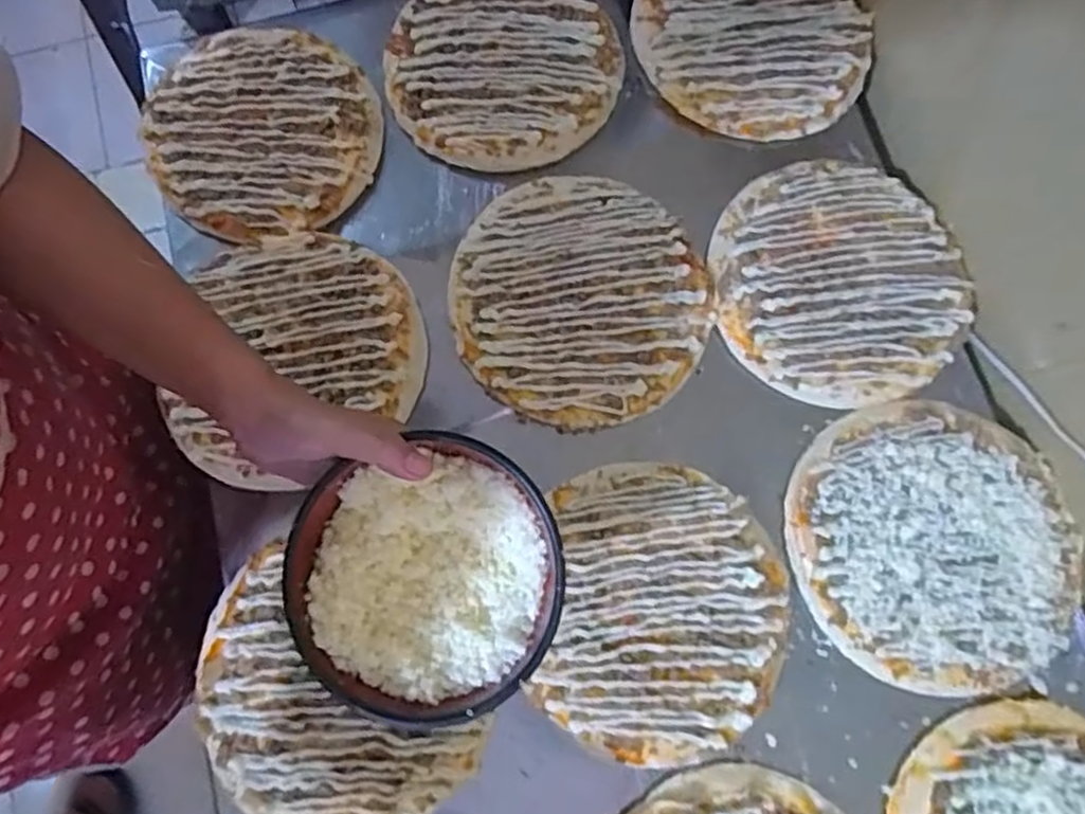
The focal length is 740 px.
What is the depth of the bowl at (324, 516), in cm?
40.2
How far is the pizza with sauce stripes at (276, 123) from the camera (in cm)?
63.4
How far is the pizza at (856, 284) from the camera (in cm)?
59.6
